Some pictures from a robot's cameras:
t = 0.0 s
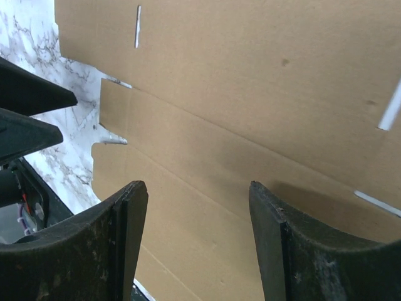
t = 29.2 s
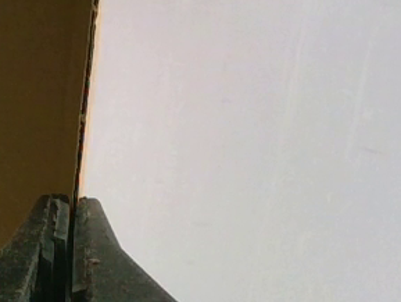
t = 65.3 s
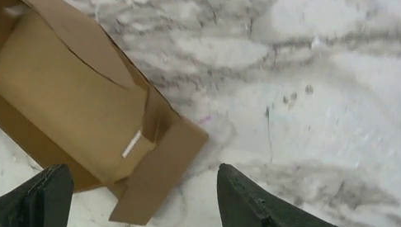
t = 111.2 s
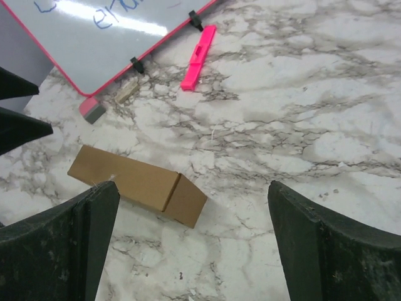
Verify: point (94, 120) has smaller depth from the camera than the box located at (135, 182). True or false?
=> false
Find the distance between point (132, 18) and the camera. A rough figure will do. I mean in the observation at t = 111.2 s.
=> about 54cm
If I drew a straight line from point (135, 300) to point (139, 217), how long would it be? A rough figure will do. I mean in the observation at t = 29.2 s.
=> about 59cm
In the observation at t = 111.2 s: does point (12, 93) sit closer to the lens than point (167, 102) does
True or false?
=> true
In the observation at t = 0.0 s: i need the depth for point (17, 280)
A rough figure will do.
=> about 5cm
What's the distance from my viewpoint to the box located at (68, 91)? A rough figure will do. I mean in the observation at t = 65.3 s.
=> about 32cm
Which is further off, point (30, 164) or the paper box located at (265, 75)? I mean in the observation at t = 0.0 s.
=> point (30, 164)
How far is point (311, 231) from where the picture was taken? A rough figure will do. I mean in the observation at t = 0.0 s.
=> about 8cm
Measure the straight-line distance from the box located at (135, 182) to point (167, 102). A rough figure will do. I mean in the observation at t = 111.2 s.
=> about 21cm
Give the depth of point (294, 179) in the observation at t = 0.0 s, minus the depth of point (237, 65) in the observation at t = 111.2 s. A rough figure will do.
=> -34cm
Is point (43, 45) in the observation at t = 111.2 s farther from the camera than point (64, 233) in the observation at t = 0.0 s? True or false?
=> true
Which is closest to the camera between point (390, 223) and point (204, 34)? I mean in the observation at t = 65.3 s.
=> point (390, 223)
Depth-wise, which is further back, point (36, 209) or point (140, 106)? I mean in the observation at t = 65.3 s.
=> point (140, 106)
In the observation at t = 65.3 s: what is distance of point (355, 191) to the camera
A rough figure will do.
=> about 27cm
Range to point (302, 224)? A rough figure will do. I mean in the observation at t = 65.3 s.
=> about 9cm
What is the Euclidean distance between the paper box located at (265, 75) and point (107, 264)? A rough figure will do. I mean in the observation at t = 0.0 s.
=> about 12cm
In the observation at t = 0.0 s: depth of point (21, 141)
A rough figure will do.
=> about 20cm
